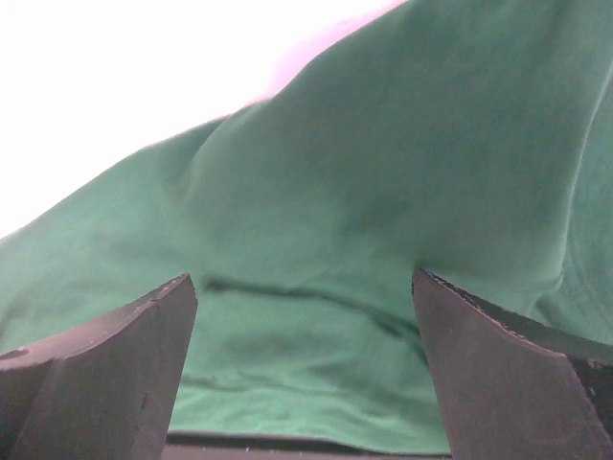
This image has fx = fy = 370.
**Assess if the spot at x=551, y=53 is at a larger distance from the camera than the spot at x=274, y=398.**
No

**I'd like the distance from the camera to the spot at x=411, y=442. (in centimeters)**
Its depth is about 25.0 cm.

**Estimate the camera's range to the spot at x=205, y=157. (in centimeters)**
Looks like 16.7 cm.

